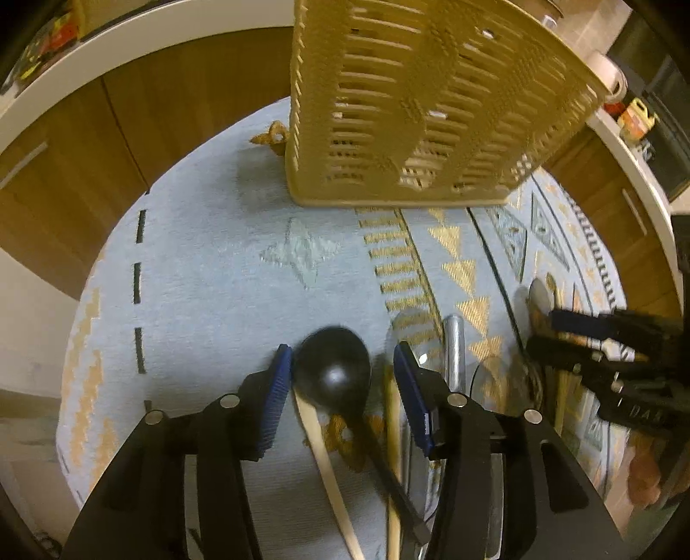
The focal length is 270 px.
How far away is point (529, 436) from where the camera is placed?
5.2 centimetres

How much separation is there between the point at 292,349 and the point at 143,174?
357 mm

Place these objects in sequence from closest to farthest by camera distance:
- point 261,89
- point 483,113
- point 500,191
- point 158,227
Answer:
point 483,113 < point 158,227 < point 500,191 < point 261,89

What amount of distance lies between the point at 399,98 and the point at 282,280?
107 millimetres

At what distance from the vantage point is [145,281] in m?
0.125

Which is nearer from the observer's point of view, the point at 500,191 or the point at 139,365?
the point at 139,365

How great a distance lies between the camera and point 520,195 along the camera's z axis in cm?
20.4

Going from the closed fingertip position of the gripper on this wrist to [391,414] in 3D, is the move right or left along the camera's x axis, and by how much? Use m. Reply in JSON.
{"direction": "right", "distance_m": 0.024}

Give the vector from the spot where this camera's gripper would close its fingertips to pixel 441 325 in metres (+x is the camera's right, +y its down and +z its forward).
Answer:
(0.057, -0.012, 0.016)

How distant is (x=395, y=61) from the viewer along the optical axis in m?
0.071

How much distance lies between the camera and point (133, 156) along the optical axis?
238 millimetres

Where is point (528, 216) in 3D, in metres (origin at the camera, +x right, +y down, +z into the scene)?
(0.170, -0.064, 0.197)

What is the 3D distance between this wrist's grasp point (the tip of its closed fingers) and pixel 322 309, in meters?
0.026

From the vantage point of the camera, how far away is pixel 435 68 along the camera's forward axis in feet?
0.240

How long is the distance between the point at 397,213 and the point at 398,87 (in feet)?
0.297

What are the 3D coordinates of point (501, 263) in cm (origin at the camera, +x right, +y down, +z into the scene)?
(11.5, -1.6, 17.1)

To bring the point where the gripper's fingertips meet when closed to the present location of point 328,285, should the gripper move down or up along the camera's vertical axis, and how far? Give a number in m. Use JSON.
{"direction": "up", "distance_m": 0.035}

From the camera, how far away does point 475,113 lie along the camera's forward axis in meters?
0.096

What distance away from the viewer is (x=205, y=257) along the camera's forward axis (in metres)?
0.136

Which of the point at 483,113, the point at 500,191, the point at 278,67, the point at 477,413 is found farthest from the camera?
the point at 278,67

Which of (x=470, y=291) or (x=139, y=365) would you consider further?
(x=470, y=291)

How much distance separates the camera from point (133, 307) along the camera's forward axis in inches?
4.66

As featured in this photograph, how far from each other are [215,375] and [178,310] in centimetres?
4.1

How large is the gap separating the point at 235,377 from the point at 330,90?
0.449ft

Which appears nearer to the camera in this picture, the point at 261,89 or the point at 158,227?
the point at 158,227

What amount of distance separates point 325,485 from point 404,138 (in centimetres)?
17.8

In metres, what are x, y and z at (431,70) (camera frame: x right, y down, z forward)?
(0.034, -0.085, 0.074)
